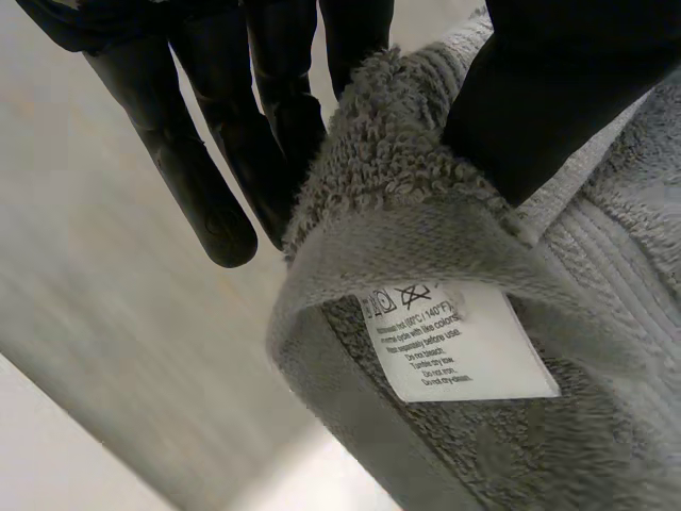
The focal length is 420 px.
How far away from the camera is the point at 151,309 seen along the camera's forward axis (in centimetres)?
55.2

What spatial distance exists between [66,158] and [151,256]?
0.156 metres

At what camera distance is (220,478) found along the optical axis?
1.936 ft

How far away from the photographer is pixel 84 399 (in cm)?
53.5

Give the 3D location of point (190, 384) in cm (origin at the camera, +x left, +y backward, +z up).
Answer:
(20.7, -57.1, -17.3)

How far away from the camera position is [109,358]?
54.1cm

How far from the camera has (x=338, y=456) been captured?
1.704ft

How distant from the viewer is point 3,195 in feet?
1.640

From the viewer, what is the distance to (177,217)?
0.552 meters

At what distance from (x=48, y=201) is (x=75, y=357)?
0.199 m

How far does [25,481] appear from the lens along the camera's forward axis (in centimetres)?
43.9

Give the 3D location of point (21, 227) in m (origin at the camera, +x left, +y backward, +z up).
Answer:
(0.393, -0.509, 0.039)

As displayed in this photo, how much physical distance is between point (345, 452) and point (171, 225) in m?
0.368

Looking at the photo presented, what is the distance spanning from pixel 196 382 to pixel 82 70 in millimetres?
424
